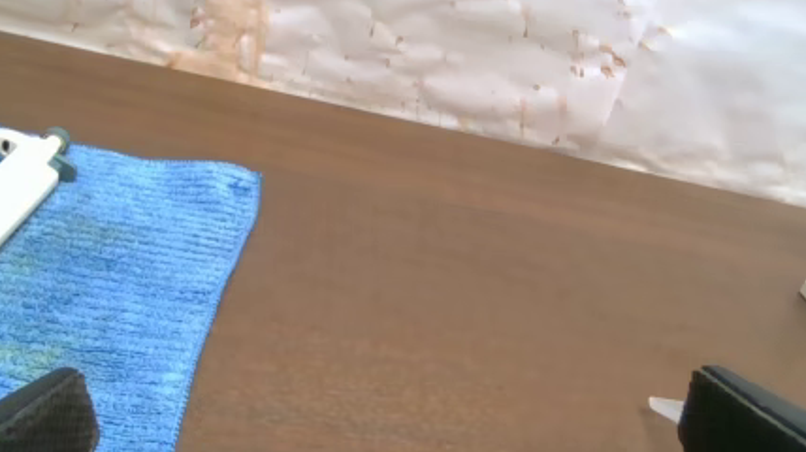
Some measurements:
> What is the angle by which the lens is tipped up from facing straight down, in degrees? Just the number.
57
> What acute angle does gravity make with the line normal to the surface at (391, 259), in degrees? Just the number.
0
